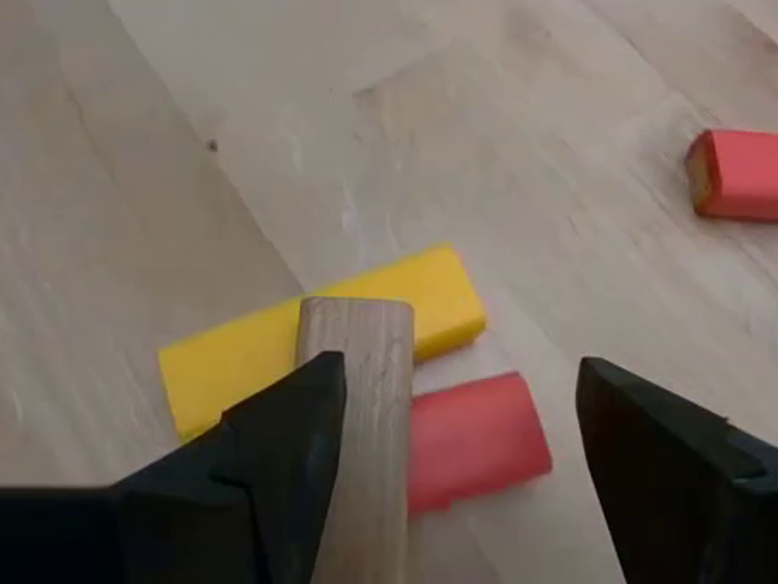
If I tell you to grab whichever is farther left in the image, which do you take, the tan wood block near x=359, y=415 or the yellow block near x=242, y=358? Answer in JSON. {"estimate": "the yellow block"}
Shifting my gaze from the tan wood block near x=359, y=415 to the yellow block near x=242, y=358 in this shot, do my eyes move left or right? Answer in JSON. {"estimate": "left"}
